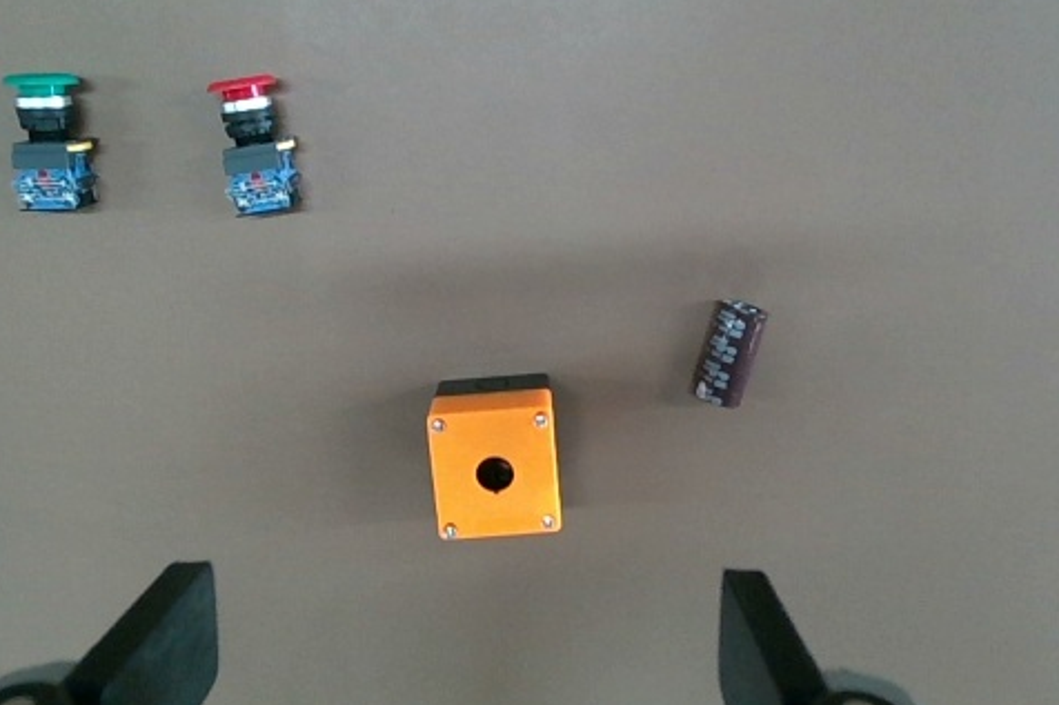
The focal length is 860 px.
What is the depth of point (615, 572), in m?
0.58
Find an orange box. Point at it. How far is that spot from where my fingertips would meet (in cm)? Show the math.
Where the fingertips would meet: pixel (476, 590), depth ≈ 16.4 cm
Orange box: pixel (490, 423), depth ≈ 49.2 cm
Ahead = object depth - fingertip depth = 49.2 - 16.4 = 32.8 cm
Right of the fingertips ≈ -1.3 cm
Down from the fingertips ≈ 2.4 cm
Distance = √(ahead² + right² + down²) = √(32.8² + (-1.3)² + 2.4²) = 32.9 cm
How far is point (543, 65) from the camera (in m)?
0.51
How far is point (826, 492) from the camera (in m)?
0.57
